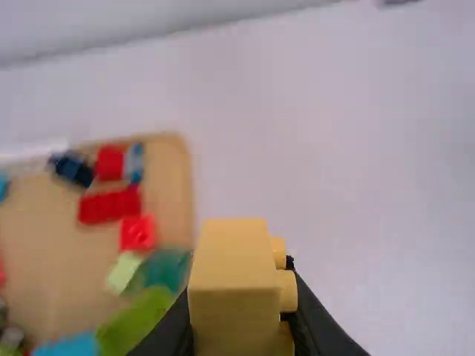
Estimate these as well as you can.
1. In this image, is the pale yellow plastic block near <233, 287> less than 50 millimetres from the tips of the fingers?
yes
